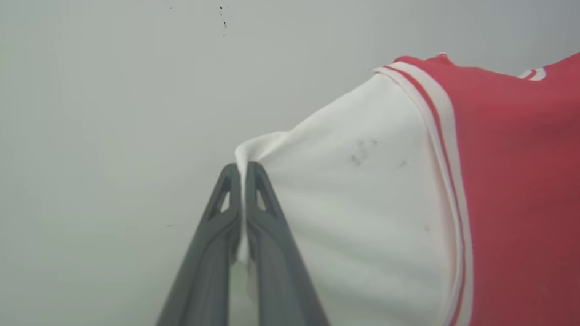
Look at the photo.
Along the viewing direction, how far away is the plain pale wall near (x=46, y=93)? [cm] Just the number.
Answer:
43.3
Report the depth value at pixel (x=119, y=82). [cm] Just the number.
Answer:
46.5
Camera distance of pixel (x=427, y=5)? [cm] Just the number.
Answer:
60.5
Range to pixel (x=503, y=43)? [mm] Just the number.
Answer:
686
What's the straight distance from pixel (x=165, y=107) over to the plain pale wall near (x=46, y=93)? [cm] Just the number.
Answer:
18.9
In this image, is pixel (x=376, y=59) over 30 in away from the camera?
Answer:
no
